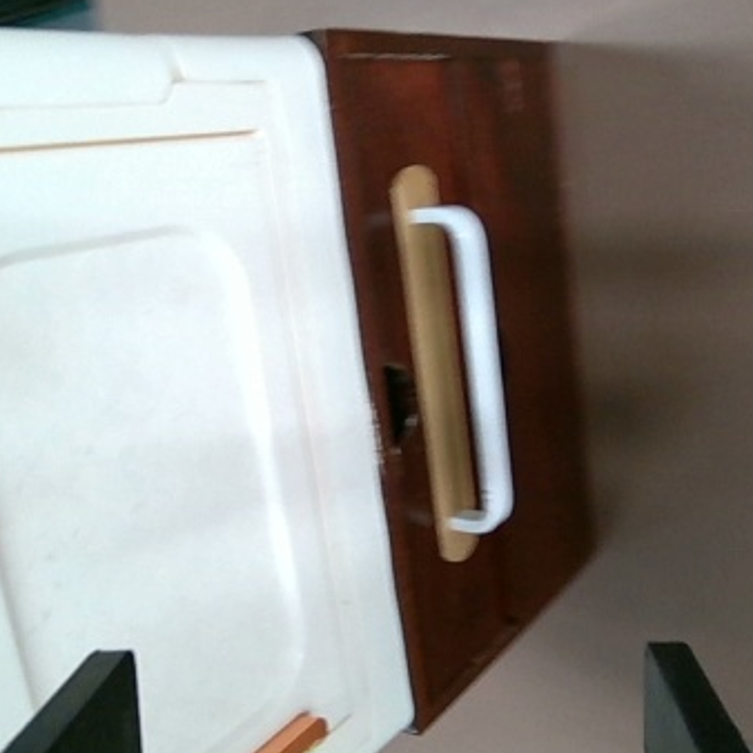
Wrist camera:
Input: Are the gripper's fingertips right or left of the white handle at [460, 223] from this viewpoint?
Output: Left
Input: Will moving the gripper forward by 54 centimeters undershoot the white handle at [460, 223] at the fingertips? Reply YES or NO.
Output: NO
